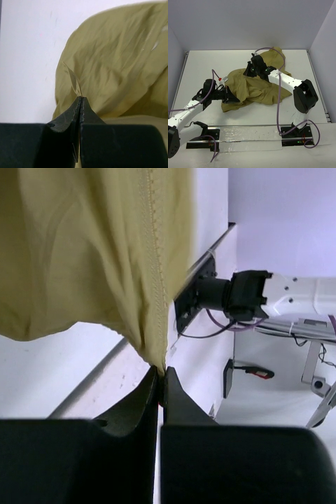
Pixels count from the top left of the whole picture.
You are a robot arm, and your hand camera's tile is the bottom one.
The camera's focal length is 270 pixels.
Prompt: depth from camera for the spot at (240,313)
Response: 48.7 cm

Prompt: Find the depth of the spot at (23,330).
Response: 17.9 cm

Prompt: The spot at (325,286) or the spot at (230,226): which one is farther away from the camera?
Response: The spot at (230,226)

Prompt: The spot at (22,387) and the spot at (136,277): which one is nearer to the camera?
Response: The spot at (136,277)

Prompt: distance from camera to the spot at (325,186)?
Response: 57.5 cm

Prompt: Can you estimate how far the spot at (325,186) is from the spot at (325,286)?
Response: 32.1 cm

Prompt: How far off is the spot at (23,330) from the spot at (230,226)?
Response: 64.4 cm

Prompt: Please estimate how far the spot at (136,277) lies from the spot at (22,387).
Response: 17.5 cm

